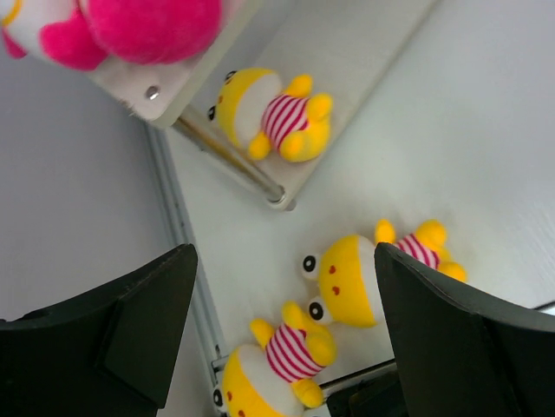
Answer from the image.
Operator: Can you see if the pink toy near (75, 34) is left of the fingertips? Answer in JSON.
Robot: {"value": true}
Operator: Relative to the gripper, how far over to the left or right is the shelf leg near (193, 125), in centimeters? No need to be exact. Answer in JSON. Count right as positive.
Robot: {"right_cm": -8}
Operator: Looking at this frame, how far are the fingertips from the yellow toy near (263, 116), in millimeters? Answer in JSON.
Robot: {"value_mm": 359}
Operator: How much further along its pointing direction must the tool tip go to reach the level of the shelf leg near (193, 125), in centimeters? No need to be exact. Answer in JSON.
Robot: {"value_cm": 16}
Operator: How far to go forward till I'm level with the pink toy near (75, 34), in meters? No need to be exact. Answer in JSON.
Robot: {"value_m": 0.15}
